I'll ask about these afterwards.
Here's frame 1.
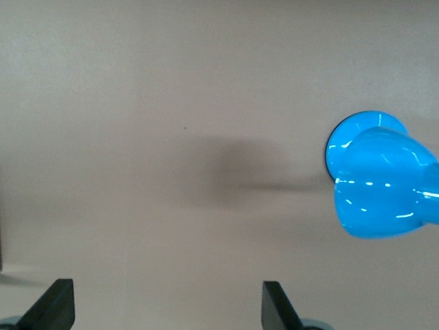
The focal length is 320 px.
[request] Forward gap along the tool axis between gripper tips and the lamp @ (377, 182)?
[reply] Estimated 6.0 inches.
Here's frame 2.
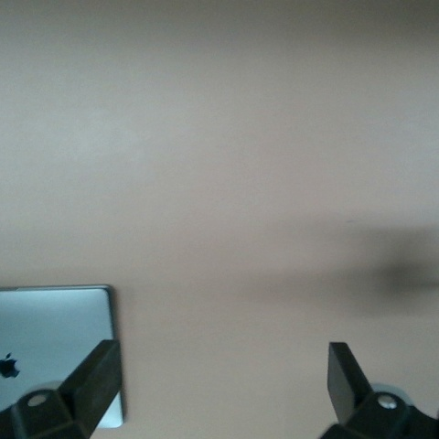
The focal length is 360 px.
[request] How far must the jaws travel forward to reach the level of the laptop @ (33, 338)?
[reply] Approximately 12.2 inches.
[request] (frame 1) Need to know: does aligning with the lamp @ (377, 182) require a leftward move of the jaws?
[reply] Nope.
